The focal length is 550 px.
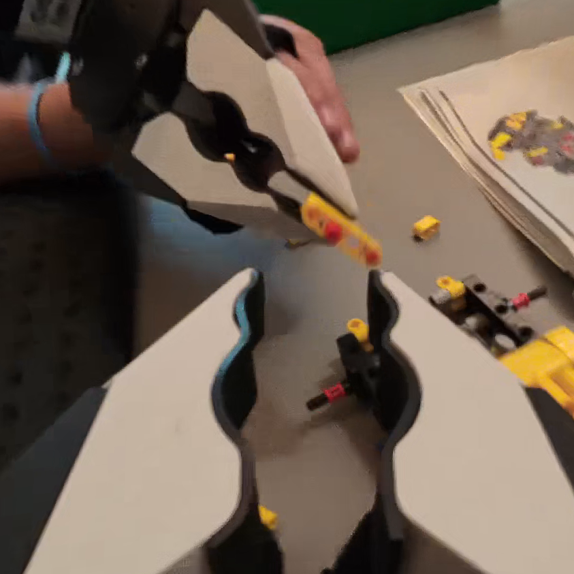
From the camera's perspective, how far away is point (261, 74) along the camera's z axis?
0.207m

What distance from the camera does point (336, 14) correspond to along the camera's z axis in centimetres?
50.2

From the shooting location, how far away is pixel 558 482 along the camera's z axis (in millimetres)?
72

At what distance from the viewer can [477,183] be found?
13.45 inches

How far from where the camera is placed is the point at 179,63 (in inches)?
9.66

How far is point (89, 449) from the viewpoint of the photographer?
8.2 centimetres

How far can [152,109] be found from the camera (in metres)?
0.242

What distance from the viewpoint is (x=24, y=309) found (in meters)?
0.312

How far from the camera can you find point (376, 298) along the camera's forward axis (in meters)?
0.126
